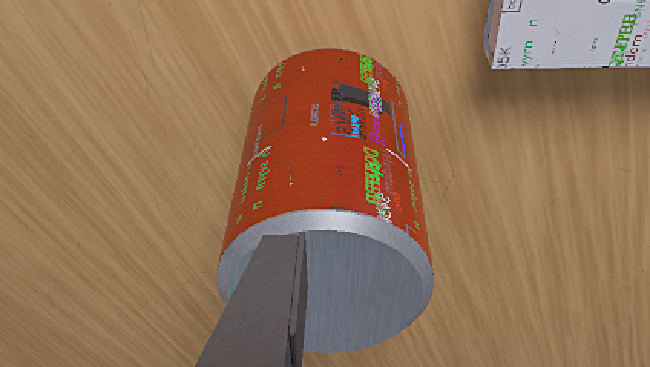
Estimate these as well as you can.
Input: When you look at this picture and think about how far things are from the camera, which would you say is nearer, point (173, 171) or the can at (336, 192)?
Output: the can at (336, 192)
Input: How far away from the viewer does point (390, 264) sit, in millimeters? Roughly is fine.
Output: 180 millimetres
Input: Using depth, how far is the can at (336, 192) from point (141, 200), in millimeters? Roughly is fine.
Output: 174 millimetres
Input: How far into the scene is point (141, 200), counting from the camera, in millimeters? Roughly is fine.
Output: 316 millimetres
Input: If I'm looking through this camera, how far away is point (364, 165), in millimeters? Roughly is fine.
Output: 190 millimetres
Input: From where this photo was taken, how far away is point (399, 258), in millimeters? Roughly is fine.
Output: 178 millimetres
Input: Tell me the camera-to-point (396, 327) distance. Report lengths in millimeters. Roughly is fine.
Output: 203 millimetres
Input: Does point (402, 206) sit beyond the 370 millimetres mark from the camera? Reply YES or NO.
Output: NO
